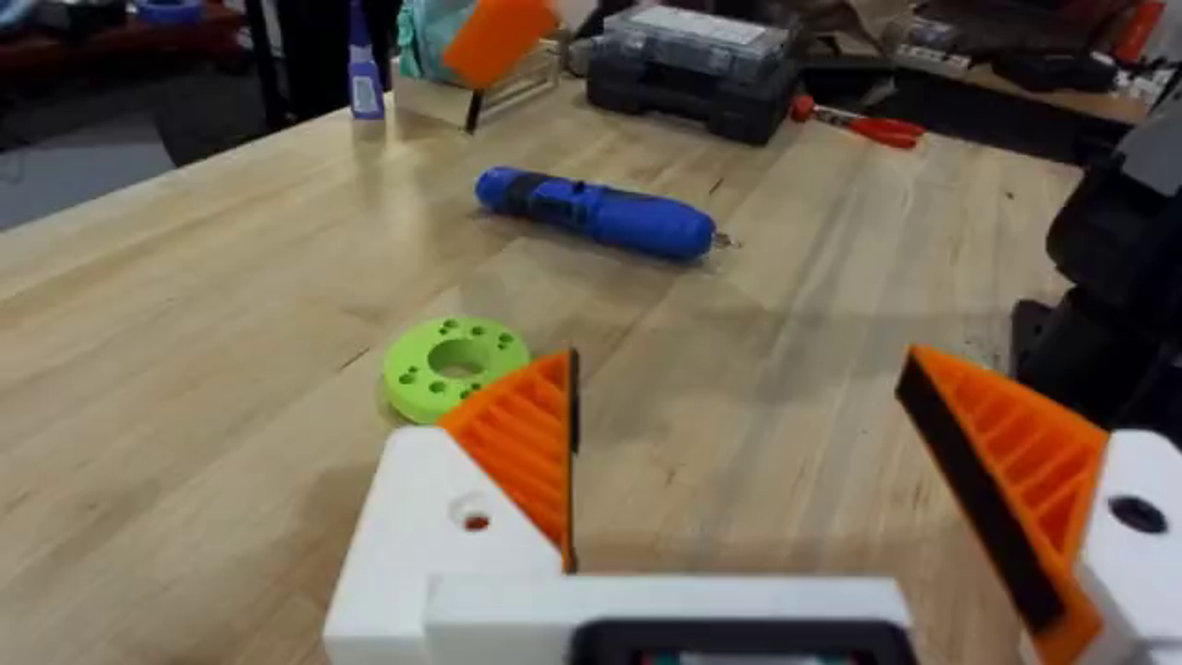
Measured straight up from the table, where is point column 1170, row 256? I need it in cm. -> 14.0 centimeters
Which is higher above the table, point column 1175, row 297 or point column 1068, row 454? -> point column 1068, row 454
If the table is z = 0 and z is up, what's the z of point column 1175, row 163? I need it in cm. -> 17.7 centimeters
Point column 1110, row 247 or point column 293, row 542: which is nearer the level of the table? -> point column 293, row 542
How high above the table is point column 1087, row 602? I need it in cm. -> 22.8 centimeters
